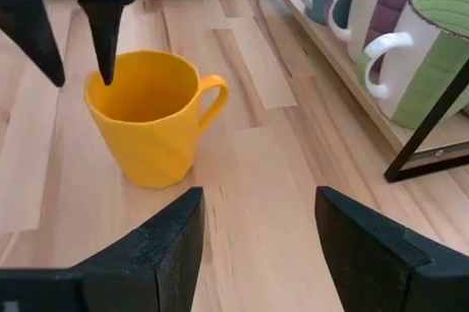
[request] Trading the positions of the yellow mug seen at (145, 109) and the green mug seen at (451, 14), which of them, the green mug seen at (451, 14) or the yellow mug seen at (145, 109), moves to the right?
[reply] The yellow mug.
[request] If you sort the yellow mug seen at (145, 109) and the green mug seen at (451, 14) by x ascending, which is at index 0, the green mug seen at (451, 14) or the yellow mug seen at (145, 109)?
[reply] The yellow mug.
